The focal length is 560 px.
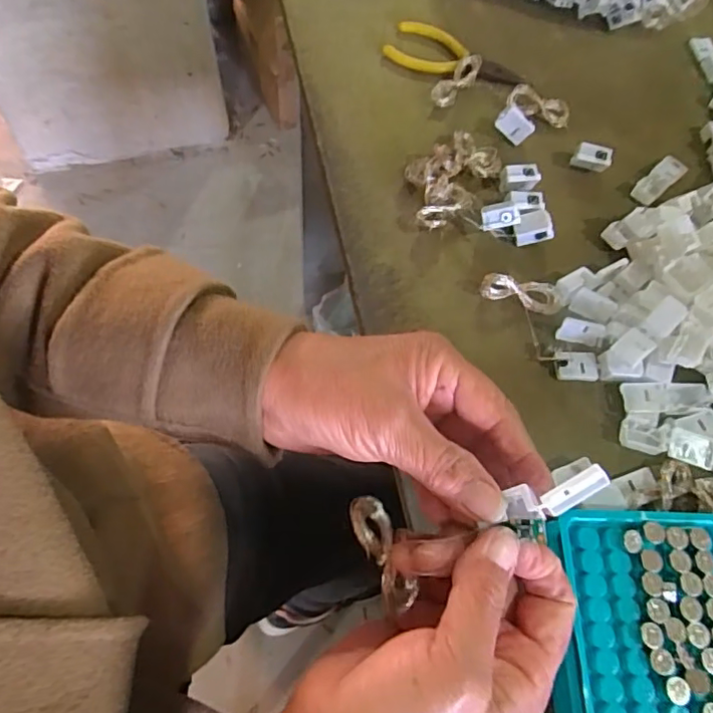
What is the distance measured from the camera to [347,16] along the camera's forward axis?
0.50m

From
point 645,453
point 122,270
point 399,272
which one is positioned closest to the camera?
point 122,270

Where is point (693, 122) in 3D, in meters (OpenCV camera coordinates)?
(0.286, -0.199, 0.476)

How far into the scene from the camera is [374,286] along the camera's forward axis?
1.285 feet

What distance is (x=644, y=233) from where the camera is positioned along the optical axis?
39.2 cm

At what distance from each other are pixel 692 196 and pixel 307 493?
381mm

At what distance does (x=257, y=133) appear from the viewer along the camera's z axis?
1.36 meters

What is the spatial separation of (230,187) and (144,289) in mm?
1129

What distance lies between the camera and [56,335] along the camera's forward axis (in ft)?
0.83

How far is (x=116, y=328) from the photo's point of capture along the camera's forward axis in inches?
9.84

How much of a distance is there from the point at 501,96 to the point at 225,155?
1.02m

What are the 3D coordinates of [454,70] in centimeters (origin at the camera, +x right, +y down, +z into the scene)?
(8.1, -23.7, 46.6)

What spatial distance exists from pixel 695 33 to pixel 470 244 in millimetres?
331

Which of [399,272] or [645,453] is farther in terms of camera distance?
[399,272]

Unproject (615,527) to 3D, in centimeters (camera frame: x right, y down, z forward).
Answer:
(13.8, 9.2, 30.0)

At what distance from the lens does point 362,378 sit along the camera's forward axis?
9.34 inches

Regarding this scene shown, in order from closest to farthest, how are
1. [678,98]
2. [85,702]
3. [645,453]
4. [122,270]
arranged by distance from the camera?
[85,702] < [122,270] < [645,453] < [678,98]

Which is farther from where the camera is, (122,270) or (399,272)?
(399,272)

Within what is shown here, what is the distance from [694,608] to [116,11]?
118.9 cm

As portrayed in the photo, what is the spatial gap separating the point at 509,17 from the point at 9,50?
3.094 feet

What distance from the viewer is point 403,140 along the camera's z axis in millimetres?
444

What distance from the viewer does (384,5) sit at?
20.05 inches

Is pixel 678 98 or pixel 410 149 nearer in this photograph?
pixel 410 149
